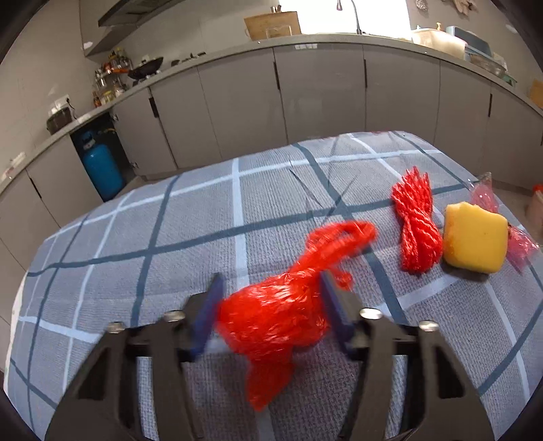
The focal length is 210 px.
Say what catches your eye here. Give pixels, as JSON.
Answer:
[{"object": "crumpled red net bag", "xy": [275, 319]}]

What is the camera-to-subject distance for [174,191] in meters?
0.282

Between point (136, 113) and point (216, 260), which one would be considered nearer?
point (216, 260)

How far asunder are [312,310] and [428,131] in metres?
1.217

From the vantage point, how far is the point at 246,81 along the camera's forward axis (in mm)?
890

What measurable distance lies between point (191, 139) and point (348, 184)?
1.232 meters

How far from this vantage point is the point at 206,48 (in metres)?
1.171

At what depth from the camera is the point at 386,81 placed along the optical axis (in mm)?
713

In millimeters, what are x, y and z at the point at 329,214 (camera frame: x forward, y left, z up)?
(196, -57, 8)

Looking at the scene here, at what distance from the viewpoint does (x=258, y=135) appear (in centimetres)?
110.0

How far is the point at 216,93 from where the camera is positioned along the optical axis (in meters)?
0.963

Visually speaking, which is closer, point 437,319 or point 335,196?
point 437,319

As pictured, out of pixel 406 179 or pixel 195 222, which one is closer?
pixel 406 179

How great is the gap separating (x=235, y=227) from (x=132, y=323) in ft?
0.446

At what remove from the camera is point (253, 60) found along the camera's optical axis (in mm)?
804

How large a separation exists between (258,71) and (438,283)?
1089mm

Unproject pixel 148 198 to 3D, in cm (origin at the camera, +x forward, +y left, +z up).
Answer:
(28.6, 18.7, 3.8)

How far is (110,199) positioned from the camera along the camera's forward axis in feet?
4.402
